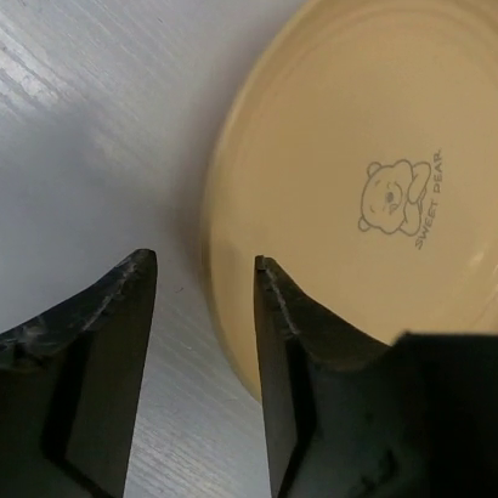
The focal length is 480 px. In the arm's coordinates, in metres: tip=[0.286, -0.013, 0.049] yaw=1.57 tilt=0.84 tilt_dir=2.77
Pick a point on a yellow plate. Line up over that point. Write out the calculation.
Yellow plate: pixel (408, 152)
Spot straight below the gripper: (168, 243)
Error right in the picture ~ 0.100 m
Error up in the picture ~ 0.036 m
Picture right, in the arm's axes = (cos(yaw), sin(yaw)) = (cos(1.57), sin(1.57)) = (0.001, 1.000)
Picture up, in the arm's axes = (-sin(yaw), cos(yaw)) = (-1.000, 0.001)
Move = error right * picture right + error up * picture up = 0.100 * (0.001, 1.000) + 0.036 * (-1.000, 0.001) = (-0.036, 0.100) m
New position = tip + move = (0.286, -0.013) + (-0.036, 0.100) = (0.250, 0.087) m
Length of the move = sqrt((-0.036)**2 + 0.100**2) = 0.106 m
Already lined up (within 0.02 m)? 0.106 >= 0.02, so no
